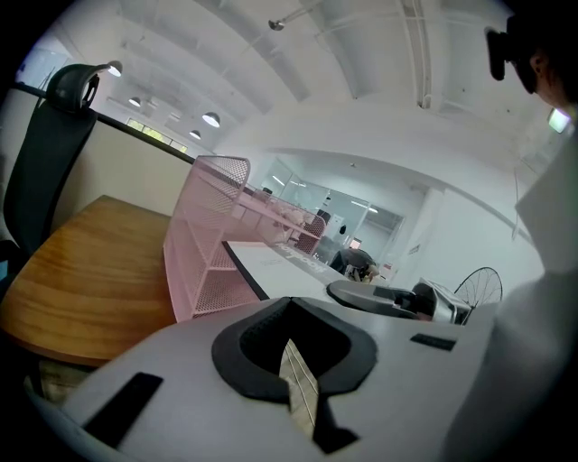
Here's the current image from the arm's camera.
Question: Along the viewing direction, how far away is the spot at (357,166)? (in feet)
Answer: approximately 10.7 ft

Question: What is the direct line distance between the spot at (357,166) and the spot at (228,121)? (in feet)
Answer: approximately 14.5 ft

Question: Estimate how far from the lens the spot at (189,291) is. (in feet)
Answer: approximately 0.5 ft

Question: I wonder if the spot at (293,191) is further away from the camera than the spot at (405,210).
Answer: yep

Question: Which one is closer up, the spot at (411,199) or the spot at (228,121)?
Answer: the spot at (411,199)

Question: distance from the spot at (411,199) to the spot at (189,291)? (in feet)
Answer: approximately 12.6 ft

